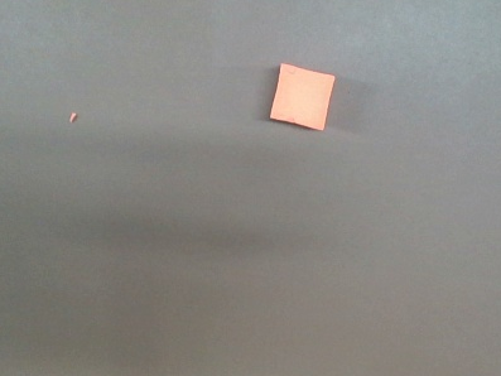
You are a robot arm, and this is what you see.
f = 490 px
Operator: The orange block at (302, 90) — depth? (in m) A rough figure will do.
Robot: Roughly 0.57 m.
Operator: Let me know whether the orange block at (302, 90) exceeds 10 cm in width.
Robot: No
